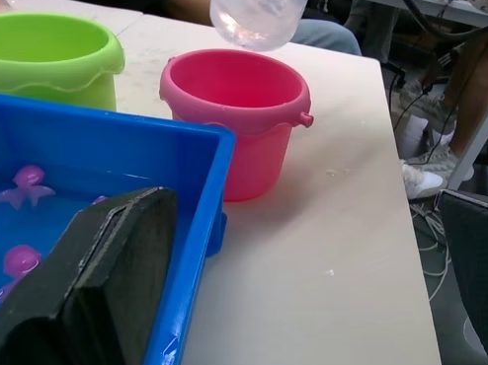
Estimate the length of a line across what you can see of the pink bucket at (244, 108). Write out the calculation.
Physical size ≈ 12.2 cm
Edges: (207, 50), (281, 165)
Size in the image = √((281 − 207)² + (165 − 50)²) = 137 px
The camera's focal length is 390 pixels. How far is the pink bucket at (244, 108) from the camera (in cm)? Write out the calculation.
Depth = focal length × physical size / size in the image = 390 × 12.2 / 137 = 34.7 cm
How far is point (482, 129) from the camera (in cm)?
133.7
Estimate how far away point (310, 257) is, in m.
0.298
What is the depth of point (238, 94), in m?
0.360
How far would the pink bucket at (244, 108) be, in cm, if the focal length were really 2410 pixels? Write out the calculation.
Depth = focal length × physical size / size in the image = 2410 × 12.2 / 137 = 214.6 cm
